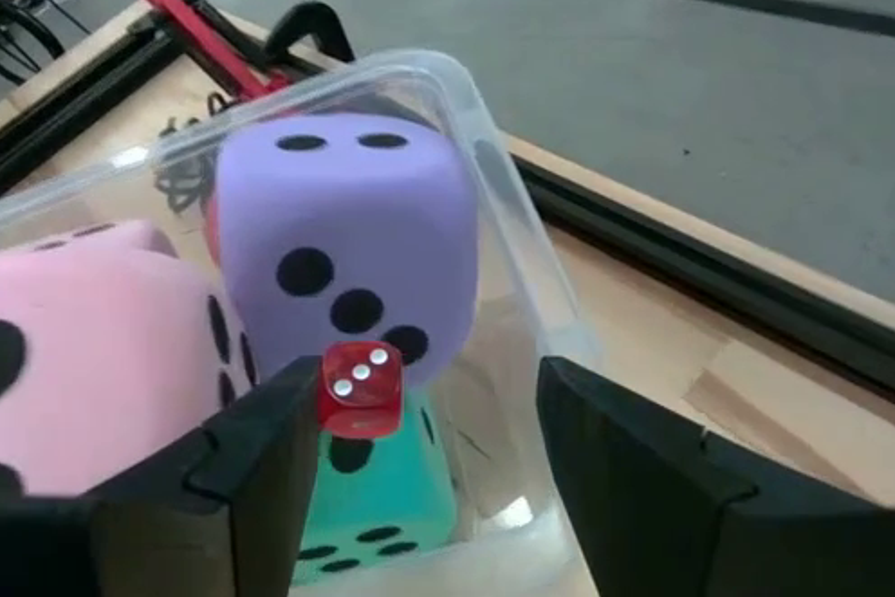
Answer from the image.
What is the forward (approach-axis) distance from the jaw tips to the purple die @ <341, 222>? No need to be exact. About 7 cm.
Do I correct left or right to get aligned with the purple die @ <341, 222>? Left.
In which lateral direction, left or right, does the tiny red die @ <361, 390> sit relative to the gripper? Left.
